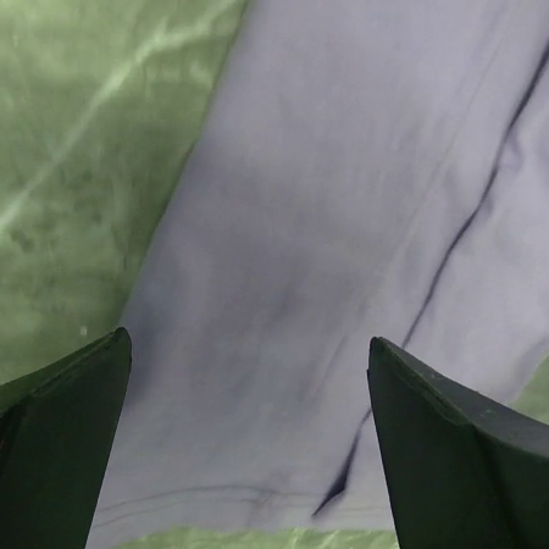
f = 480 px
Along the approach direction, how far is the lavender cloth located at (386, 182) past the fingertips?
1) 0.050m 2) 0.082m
2)
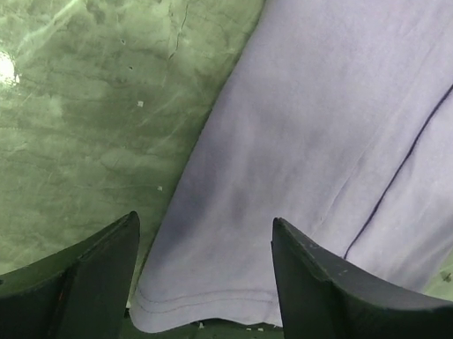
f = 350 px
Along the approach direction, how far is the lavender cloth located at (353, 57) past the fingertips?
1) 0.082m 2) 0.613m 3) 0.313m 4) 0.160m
1)
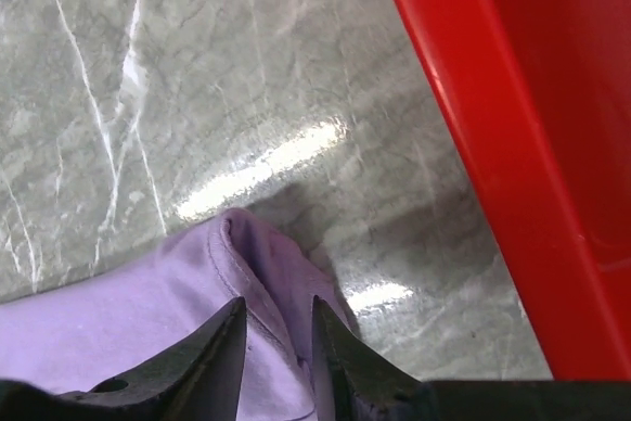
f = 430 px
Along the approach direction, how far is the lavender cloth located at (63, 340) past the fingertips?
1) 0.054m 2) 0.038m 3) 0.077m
2)
